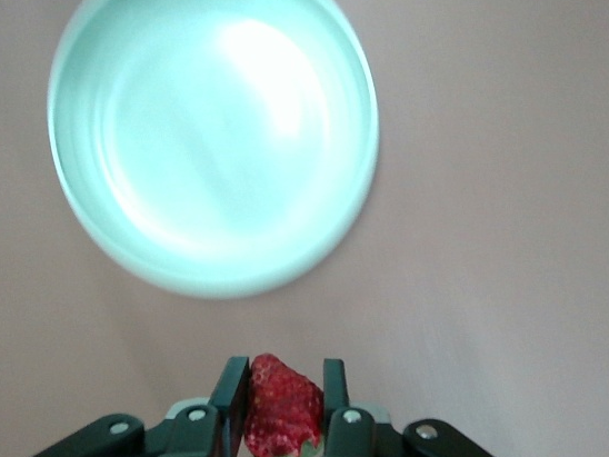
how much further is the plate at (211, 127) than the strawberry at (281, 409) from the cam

0.139 meters

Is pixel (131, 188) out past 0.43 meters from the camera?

no

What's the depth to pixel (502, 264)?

0.279 meters

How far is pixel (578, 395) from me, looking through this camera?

0.284 meters

